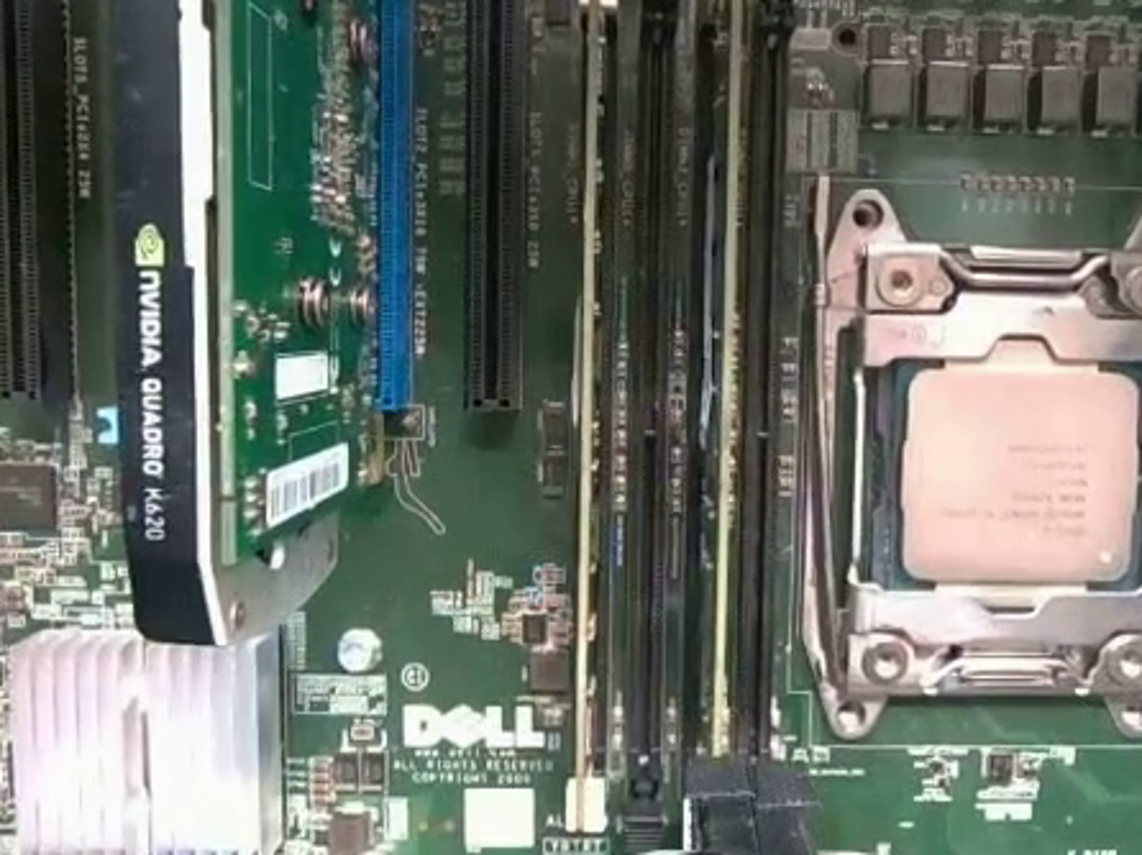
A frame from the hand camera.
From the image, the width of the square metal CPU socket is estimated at 44 mm.
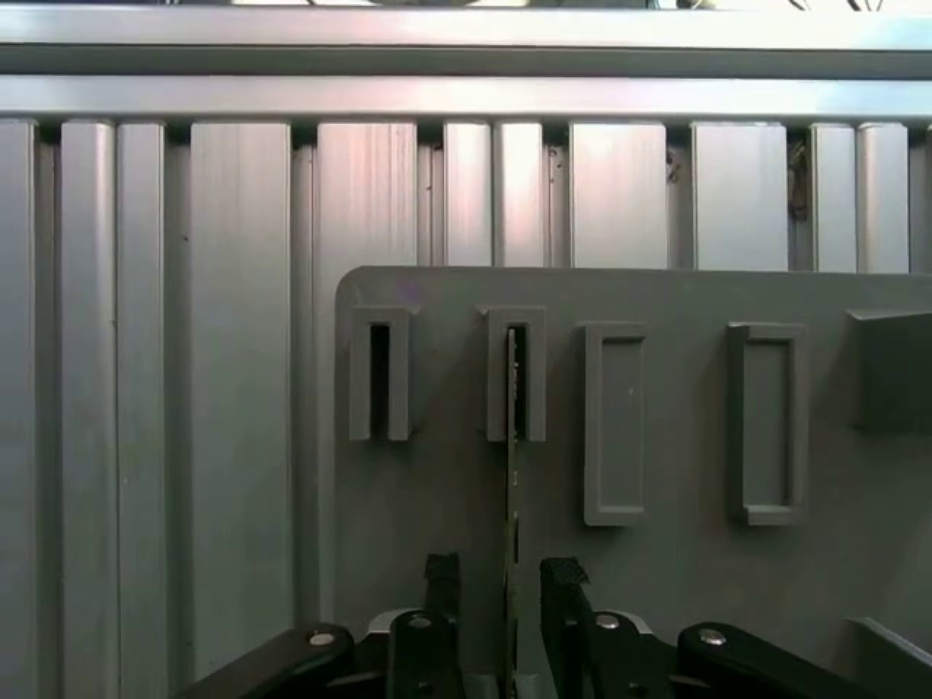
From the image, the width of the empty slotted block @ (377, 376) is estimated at 16 mm.
